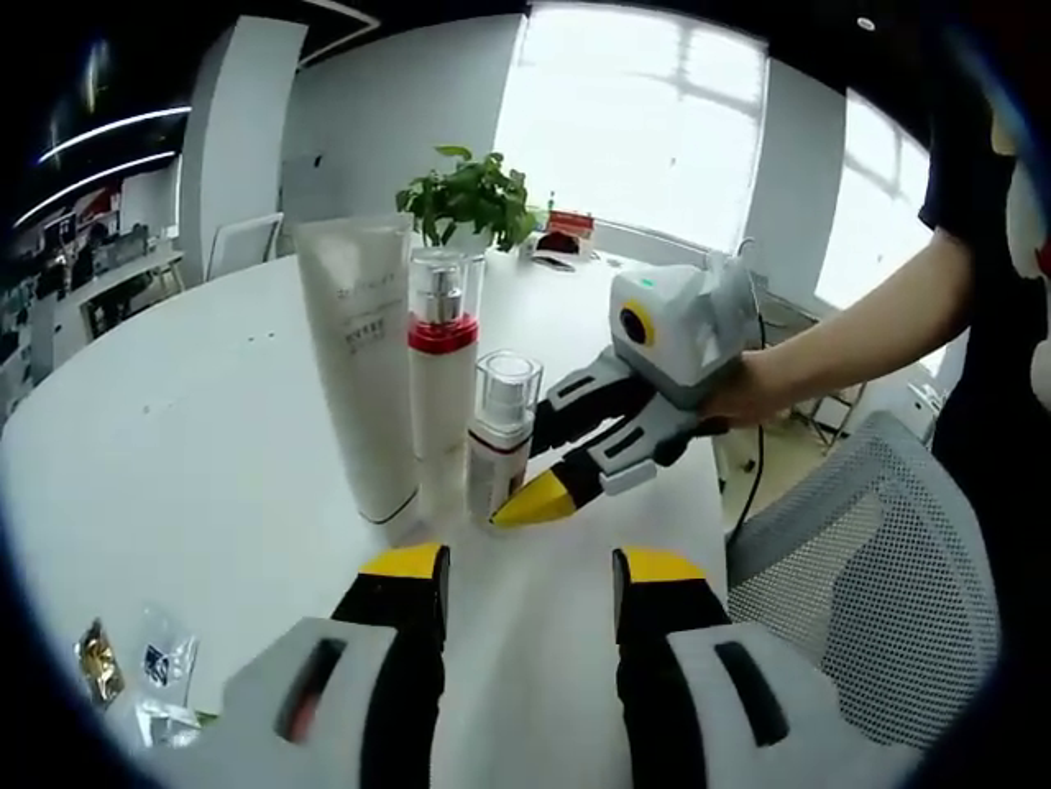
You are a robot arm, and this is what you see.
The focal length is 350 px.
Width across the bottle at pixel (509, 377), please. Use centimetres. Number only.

3.2

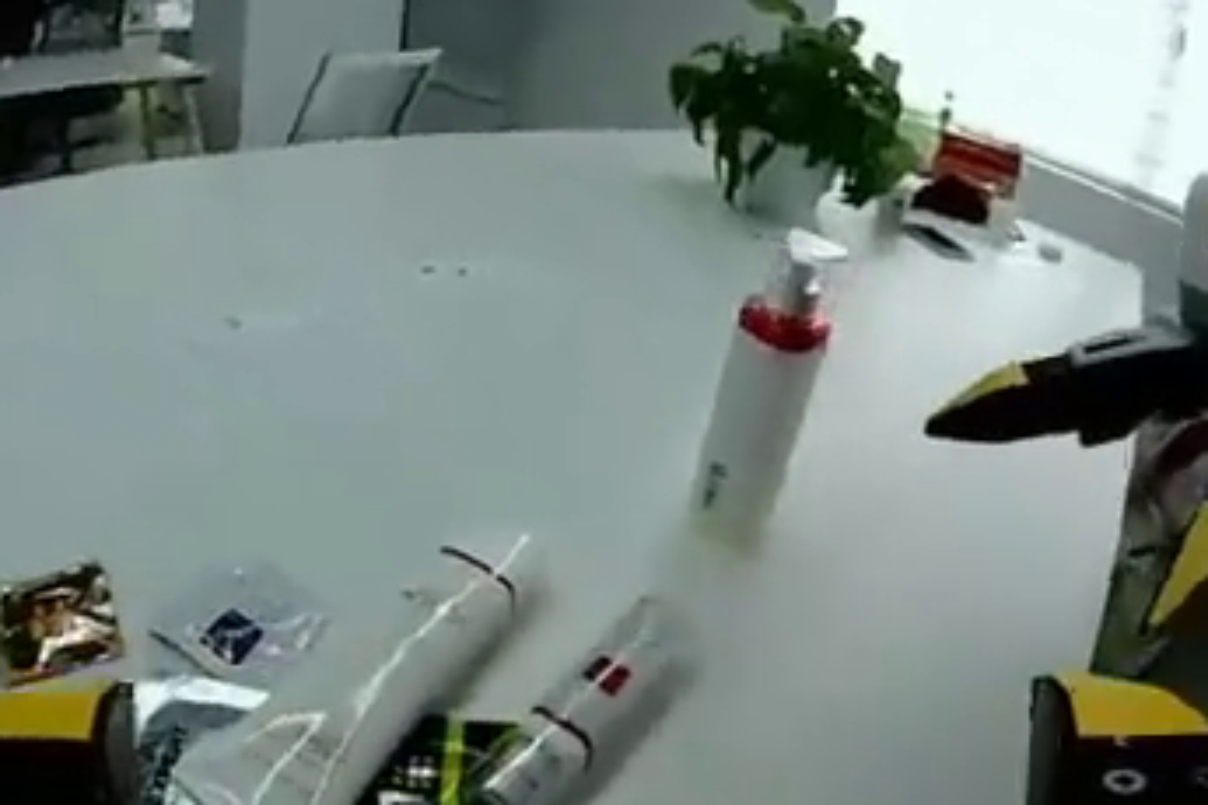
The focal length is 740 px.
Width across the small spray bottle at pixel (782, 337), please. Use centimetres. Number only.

4.6

